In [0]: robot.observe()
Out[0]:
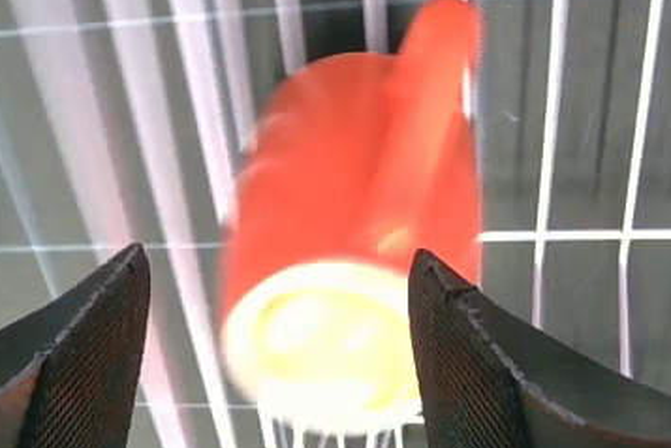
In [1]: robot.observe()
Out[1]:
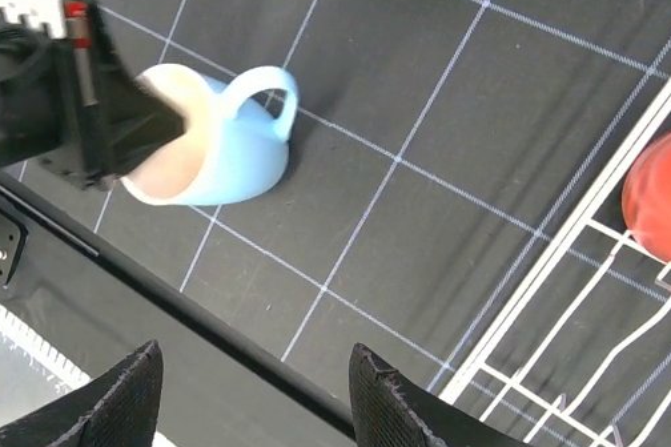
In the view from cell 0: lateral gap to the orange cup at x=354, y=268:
18 mm right.
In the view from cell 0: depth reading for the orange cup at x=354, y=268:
178 mm.
